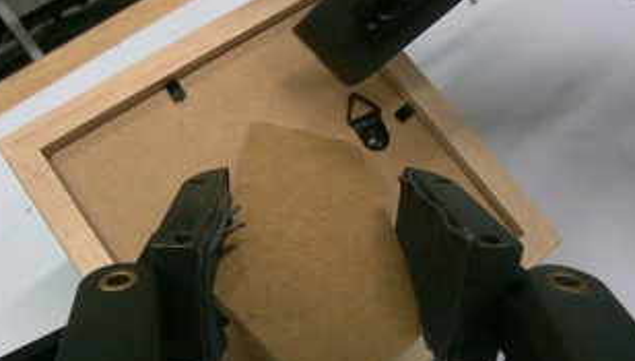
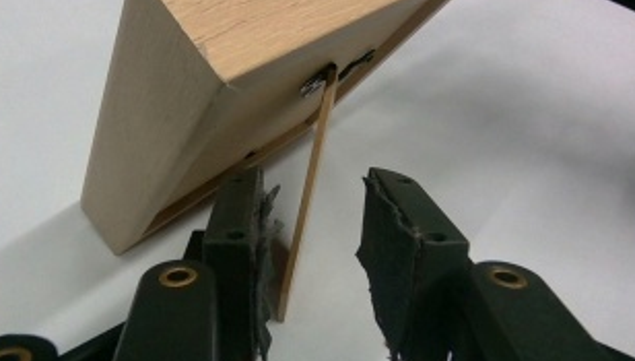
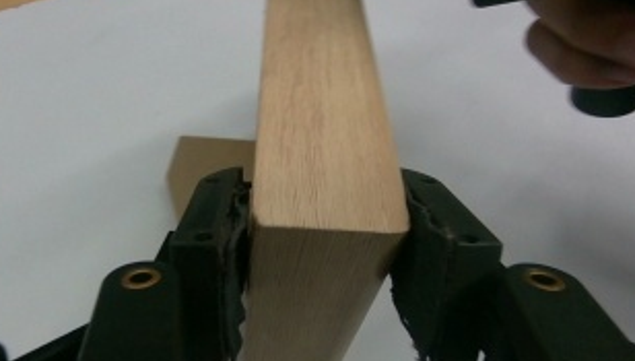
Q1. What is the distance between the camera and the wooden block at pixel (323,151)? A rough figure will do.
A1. That's 8 centimeters.

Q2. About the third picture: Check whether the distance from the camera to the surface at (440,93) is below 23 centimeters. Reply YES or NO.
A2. NO

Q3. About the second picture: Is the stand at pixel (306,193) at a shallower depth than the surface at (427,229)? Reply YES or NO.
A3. NO

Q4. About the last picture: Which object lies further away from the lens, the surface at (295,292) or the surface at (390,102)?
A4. The surface at (390,102) is deeper.

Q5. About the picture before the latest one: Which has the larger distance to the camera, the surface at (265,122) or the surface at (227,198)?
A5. The surface at (265,122).

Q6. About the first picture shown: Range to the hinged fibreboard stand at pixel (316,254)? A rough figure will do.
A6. Roughly 9 centimeters.

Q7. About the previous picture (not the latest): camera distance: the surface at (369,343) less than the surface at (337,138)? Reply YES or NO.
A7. YES

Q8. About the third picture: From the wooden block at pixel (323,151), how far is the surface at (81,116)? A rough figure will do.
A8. The distance is about 22 centimeters.

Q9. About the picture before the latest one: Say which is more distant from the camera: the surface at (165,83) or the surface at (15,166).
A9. The surface at (15,166), I'd say.

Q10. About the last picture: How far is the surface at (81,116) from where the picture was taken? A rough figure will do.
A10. It's 25 centimeters away.

